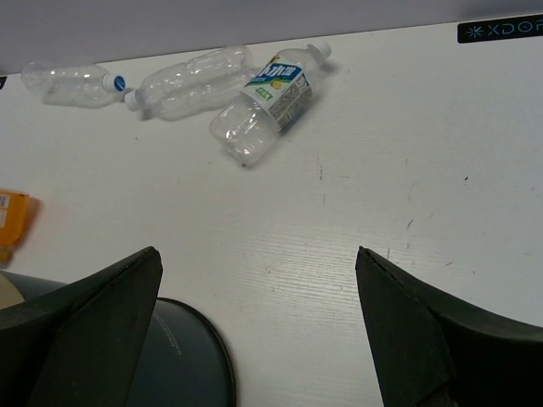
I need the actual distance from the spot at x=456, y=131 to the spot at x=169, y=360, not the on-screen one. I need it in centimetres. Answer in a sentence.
The 3D distance between the spot at x=456, y=131 and the spot at x=169, y=360 comes to 40.6 cm.
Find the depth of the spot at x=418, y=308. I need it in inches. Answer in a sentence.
The distance from the camera to the spot at x=418, y=308 is 3.4 in.
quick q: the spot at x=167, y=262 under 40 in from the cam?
Yes.
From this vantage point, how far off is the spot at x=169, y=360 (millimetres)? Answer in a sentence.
The spot at x=169, y=360 is at a depth of 314 mm.
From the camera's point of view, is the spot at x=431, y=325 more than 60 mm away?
Yes.
